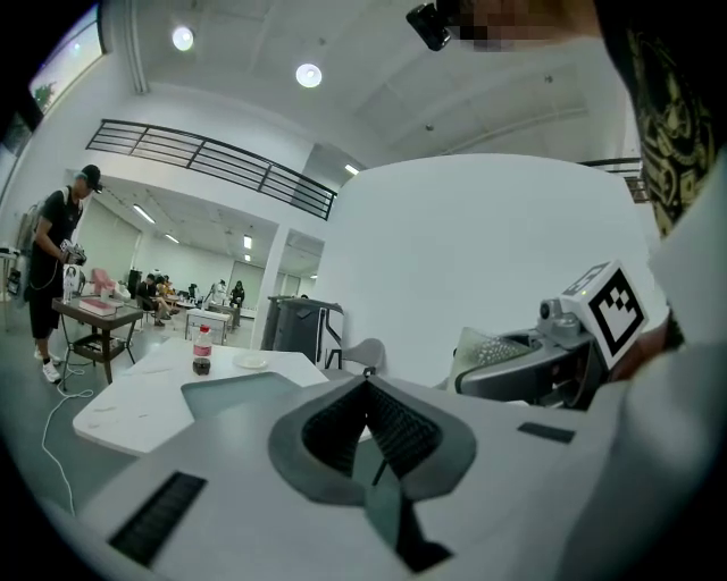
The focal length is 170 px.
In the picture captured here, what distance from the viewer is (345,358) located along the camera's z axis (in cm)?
166.6

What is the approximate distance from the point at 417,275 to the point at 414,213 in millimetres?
692

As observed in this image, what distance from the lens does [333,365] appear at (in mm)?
1647

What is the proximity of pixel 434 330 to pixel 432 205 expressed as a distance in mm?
1163

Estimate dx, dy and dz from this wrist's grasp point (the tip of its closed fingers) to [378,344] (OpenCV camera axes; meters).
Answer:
(0.135, 0.457, 1.490)

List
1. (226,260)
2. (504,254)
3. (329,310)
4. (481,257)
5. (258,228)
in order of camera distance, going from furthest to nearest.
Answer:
(226,260)
(258,228)
(329,310)
(481,257)
(504,254)

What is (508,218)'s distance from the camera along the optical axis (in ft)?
3.055

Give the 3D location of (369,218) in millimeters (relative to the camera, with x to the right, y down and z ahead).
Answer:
(80, -1024, 2281)

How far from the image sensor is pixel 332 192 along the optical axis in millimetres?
3613

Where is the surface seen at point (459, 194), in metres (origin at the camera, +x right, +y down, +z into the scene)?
(0.836, -0.852, 1.269)

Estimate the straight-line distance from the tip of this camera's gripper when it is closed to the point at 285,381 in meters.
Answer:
0.583

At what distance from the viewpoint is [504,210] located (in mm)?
953

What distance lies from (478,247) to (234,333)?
5.440 m

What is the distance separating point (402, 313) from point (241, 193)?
341.0 centimetres

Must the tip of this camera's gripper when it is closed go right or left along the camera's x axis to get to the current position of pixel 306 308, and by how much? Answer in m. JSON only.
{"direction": "left", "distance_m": 0.579}

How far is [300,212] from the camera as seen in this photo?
313.4 cm

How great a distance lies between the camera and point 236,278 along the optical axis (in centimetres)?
520.8

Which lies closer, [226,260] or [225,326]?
[225,326]

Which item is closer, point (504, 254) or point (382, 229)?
point (504, 254)

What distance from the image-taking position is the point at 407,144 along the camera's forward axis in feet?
13.391

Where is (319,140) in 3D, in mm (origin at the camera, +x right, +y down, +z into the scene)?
(-1094, -3764, 3353)

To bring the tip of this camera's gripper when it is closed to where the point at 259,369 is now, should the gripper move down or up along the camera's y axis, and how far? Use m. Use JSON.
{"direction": "down", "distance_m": 0.260}

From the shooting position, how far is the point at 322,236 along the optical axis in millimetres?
3394

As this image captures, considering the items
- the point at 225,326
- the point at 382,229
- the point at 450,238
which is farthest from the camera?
the point at 225,326

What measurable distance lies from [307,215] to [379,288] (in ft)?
8.079

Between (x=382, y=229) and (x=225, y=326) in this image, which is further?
(x=225, y=326)

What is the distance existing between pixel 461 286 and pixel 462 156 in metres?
1.323
